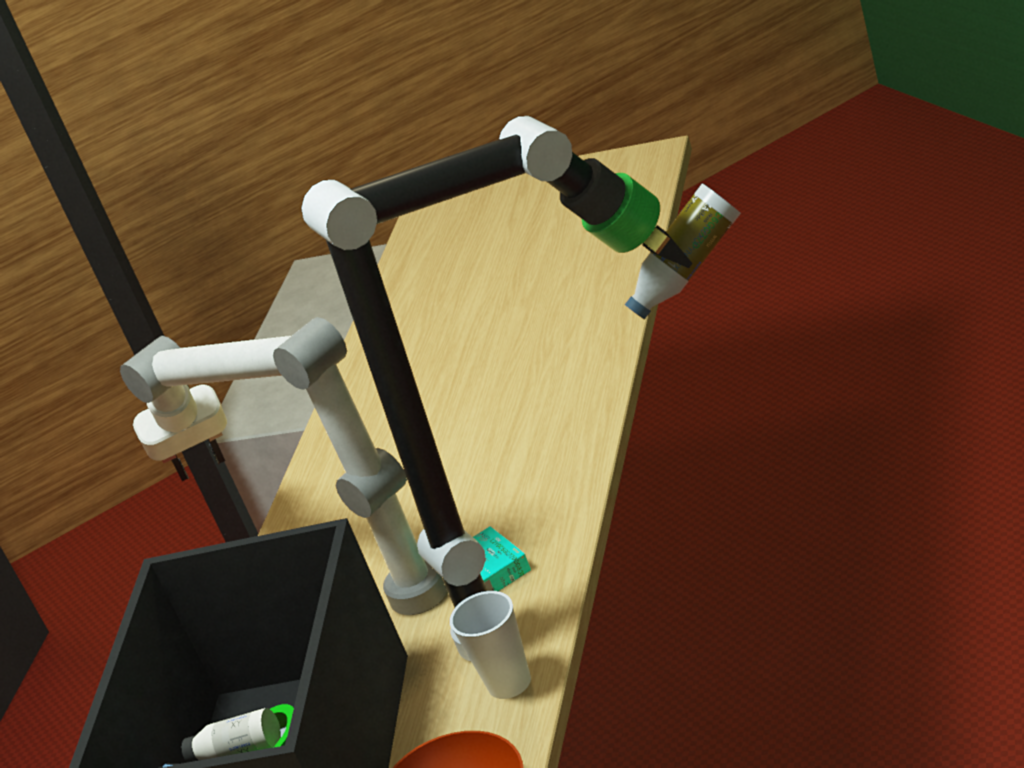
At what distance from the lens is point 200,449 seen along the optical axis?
11.559 ft

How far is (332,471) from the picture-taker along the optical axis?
9.031ft

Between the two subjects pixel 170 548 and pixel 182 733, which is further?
pixel 170 548

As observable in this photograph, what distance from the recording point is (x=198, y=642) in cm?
235.6

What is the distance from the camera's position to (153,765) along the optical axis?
2.185 meters

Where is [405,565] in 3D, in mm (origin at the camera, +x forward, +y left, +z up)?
(2395, 132, -226)

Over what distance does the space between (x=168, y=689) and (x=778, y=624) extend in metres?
1.576

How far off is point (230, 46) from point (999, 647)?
2.154m

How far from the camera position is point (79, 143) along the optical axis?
13.937 feet

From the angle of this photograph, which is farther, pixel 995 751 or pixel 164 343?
pixel 995 751

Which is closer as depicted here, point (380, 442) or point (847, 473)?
point (380, 442)

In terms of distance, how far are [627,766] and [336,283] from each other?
50.02 inches

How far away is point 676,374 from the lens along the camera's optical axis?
434.8 centimetres

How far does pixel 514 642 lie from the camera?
220.3 centimetres

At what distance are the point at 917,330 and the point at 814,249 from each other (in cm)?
48.5

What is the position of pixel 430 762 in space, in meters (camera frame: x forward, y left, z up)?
(2.140, 0.091, -0.421)

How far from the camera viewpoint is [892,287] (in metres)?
4.374
